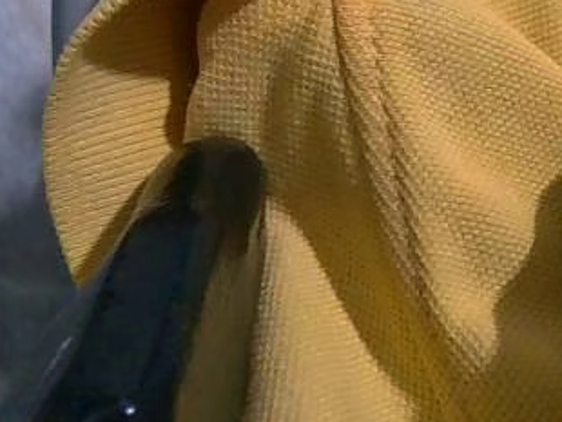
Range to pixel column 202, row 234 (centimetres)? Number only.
7

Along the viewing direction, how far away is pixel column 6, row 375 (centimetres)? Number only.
62

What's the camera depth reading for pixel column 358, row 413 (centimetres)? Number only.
9

